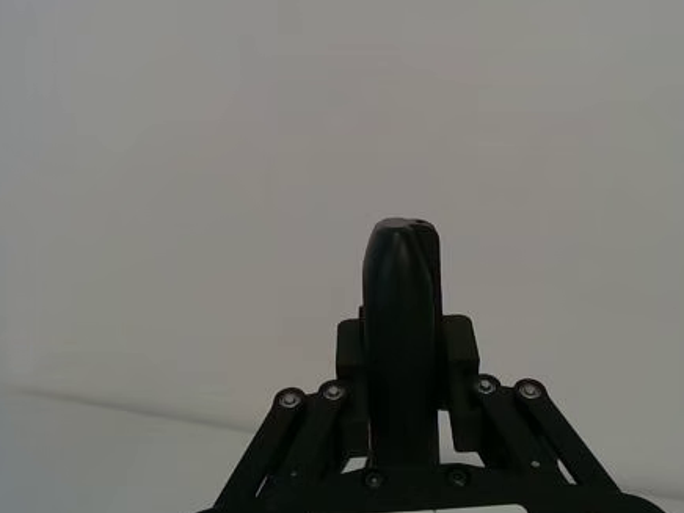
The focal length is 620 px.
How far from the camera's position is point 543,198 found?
0.491 meters

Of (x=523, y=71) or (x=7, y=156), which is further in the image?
(x=7, y=156)

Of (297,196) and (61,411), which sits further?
(61,411)

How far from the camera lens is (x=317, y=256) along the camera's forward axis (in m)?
0.585

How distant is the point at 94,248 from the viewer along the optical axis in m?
0.696

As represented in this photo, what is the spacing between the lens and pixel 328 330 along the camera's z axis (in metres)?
0.605

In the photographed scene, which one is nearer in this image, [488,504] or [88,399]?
[488,504]

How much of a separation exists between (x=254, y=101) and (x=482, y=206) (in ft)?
0.748

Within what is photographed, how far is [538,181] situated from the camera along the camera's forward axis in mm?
488

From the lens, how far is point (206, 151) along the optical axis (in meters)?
0.601

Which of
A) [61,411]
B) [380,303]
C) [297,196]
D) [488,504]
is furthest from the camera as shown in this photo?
[61,411]

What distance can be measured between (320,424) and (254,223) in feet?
1.545

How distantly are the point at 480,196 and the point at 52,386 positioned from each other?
0.597 meters

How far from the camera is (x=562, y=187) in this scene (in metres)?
0.483

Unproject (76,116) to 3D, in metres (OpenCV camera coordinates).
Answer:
(-0.278, -0.147, 0.651)

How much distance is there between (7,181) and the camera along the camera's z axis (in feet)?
2.360

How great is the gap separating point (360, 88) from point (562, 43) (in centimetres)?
16.9

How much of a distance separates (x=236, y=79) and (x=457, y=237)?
0.816ft

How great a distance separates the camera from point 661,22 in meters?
0.420

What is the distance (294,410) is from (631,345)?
17.10 inches

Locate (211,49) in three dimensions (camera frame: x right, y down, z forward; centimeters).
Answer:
(-12.1, -19.2, 56.6)

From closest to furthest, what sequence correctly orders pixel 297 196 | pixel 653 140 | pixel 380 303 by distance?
pixel 380 303 < pixel 653 140 < pixel 297 196

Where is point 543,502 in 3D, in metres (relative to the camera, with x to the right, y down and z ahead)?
(0.035, 0.043, 0.109)
